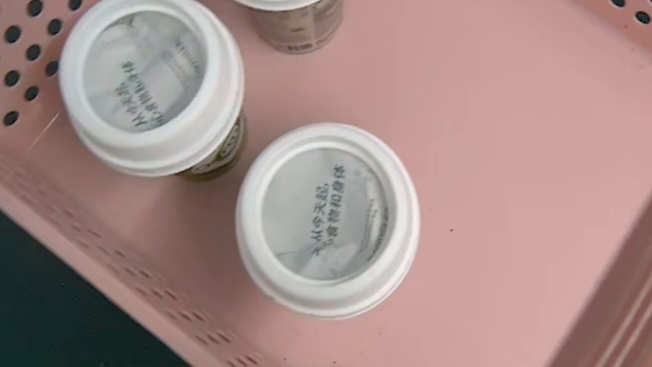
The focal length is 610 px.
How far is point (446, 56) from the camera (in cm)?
31.5
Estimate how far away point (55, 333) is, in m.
0.296
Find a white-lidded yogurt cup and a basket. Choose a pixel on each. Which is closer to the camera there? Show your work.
White-lidded yogurt cup: at (330, 195), depth ≈ 23.3 cm
Basket: at (645, 115), depth ≈ 31.1 cm
Depths: 23.3 < 31.1
Answer: white-lidded yogurt cup
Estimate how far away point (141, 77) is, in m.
0.234
